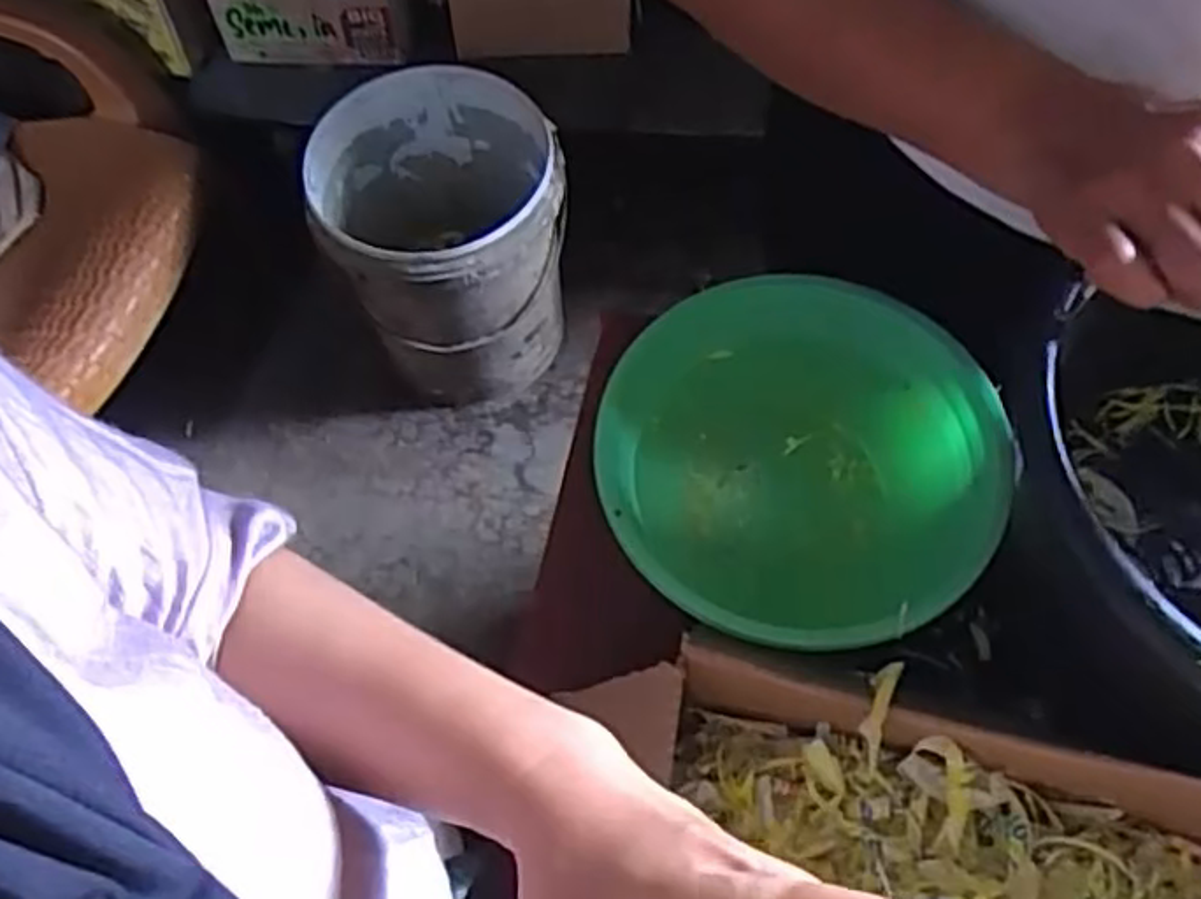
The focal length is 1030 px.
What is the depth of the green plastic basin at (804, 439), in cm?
62.0
